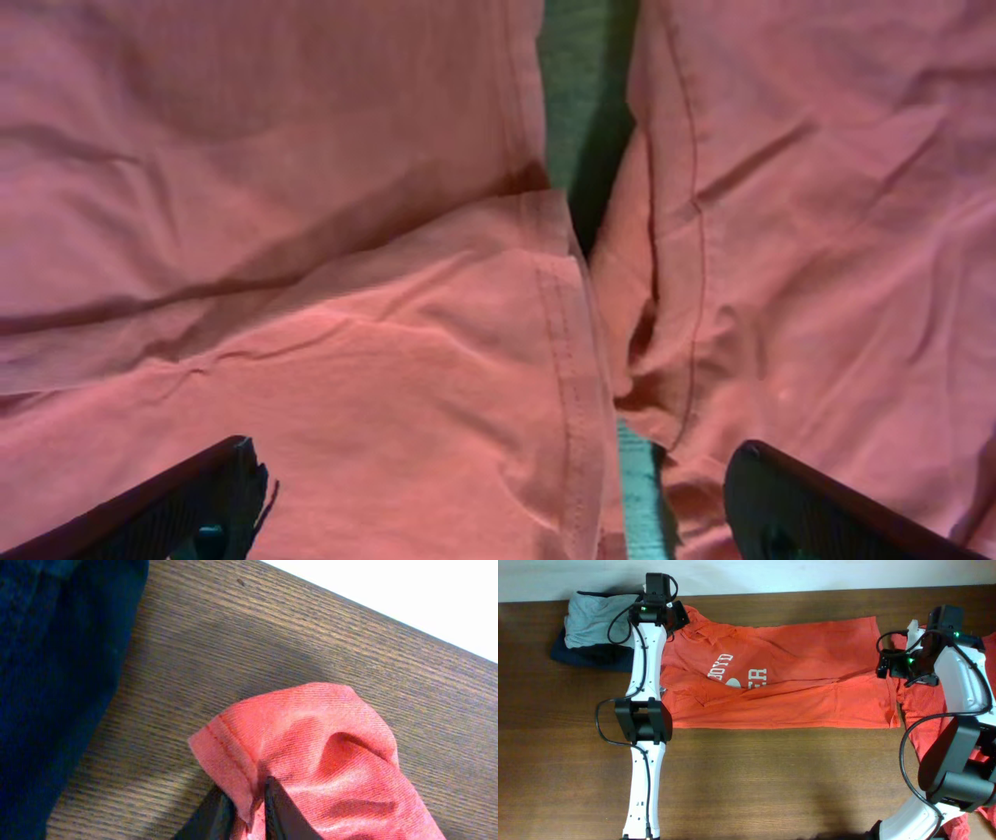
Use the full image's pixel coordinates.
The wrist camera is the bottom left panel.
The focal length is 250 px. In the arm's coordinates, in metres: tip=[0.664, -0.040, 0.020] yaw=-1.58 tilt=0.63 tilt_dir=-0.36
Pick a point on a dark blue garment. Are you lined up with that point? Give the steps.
Dark blue garment: pixel (54, 676)
Where the gripper would land, going straight down: (236, 780)
Gap right in the picture ~ -0.064 m
Gap up in the picture ~ 0.038 m
Picture right, in the arm's axes = (cos(yaw), sin(yaw)) = (cos(-1.58), sin(-1.58)) = (-0.009, -1.000)
Picture up, in the arm's axes = (-sin(yaw), cos(yaw)) = (1.000, -0.009)
Move = gap right * picture right + gap up * picture up = -0.064 * (-0.009, -1.000) + 0.038 * (1.000, -0.009) = (0.039, 0.064) m
New position = tip + move = (0.664, -0.040) + (0.039, 0.064) = (0.703, 0.024) m
Distance to move = sqrt(0.039**2 + 0.064**2) = 0.075 m
Lined up (within 0.02 m)? 0.075 >= 0.02, so no
